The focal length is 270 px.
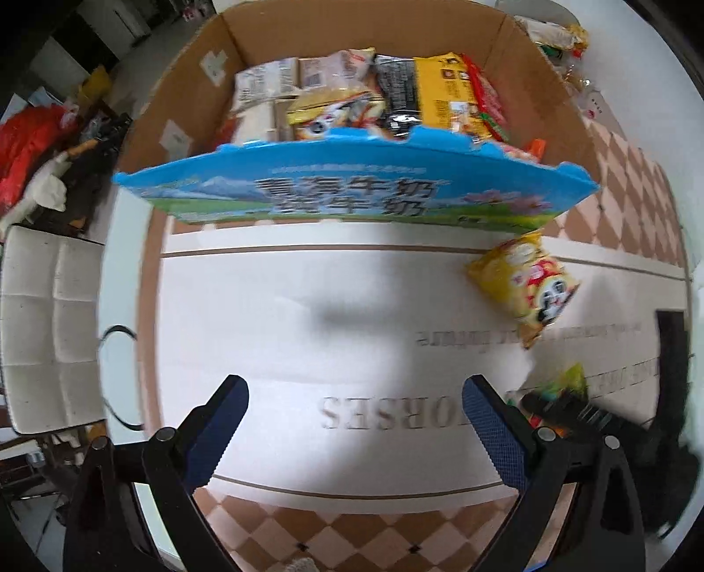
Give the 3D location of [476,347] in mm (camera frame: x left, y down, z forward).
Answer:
(-103, 40, 208)

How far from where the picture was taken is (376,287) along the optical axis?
8.50 inches

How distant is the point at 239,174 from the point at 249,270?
0.101m

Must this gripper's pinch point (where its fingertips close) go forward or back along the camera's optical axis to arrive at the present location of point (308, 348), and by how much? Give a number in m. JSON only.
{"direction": "forward", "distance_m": 0.083}

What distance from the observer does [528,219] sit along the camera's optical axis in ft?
0.582

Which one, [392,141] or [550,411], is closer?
[392,141]

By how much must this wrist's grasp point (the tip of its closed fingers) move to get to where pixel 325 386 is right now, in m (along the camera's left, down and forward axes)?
(0.023, 0.035, 0.080)

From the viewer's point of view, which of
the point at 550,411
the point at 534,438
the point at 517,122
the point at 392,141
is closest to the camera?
the point at 534,438

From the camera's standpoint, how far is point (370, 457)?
0.665ft

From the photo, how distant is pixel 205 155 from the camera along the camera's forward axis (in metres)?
0.112

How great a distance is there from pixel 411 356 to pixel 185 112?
31.2 centimetres

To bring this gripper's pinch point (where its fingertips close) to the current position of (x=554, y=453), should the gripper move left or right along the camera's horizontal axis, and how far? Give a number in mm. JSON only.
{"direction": "right", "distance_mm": 58}

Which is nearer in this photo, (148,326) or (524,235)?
(524,235)

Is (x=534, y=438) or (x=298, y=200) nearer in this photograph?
(x=534, y=438)

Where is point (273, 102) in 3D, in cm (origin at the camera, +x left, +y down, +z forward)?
(7.8, -19.0, 20.1)

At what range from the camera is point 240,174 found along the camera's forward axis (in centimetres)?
13.5

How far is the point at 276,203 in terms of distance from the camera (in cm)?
18.4

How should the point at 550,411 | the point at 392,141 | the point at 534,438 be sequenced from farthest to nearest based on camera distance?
the point at 550,411
the point at 392,141
the point at 534,438

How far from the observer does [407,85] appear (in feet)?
0.618

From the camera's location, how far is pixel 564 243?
21.3 centimetres

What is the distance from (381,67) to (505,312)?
0.267 m

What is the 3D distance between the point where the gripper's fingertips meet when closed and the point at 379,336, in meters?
0.084

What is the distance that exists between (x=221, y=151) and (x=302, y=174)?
0.049 meters

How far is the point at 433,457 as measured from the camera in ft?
0.658

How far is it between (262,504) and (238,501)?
0.092 ft

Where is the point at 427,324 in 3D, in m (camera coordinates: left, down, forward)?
(-0.059, 0.020, 0.212)

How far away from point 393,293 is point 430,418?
109mm
